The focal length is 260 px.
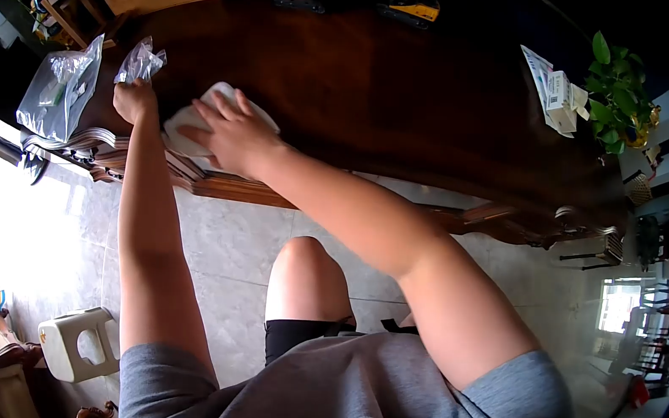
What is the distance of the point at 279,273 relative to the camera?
562 millimetres

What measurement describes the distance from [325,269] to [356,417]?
41.6 centimetres

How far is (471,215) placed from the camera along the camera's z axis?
0.683 metres

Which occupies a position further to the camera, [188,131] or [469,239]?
[469,239]

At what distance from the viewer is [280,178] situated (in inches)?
12.36

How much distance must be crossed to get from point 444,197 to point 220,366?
38.61 inches

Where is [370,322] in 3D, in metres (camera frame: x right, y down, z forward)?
(0.132, 0.392, 0.838)

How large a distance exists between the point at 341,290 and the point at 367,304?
0.310 m

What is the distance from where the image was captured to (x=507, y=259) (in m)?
0.967

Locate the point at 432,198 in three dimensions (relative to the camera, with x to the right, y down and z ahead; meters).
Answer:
(0.326, -0.036, 0.818)

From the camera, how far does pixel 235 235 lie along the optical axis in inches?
33.17

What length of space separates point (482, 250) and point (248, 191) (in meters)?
0.929

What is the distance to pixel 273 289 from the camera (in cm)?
55.8

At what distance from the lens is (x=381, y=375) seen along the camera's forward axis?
0.229m

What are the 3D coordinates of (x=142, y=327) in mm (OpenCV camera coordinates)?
(-180, 111, 177)

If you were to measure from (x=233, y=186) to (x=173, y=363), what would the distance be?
59.8cm

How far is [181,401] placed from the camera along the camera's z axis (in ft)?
0.448

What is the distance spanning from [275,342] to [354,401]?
0.395 metres

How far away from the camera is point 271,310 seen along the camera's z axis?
1.778ft
